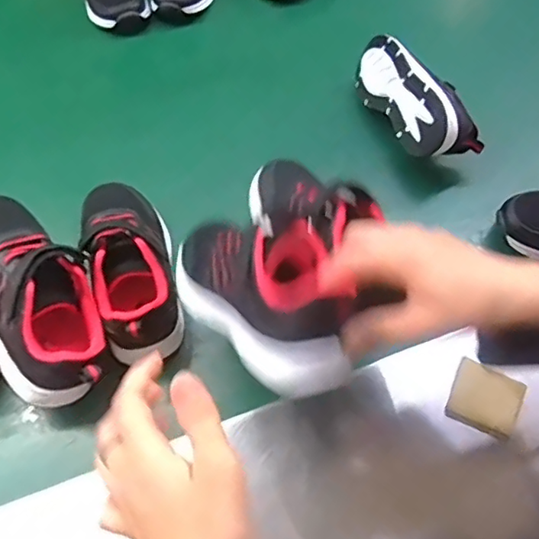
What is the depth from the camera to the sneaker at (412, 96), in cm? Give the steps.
Edge pixels: (373, 37), (479, 154)
True size across the line of sight: about 18.2 cm
Apparent size = sqrt((479 - 373)^2 + (154 - 37)^2) = 158 px
Focal length: about 570 px
Distance = focal length * true size / apparent size = 570 * 18.2 / 158 = 65.7 cm
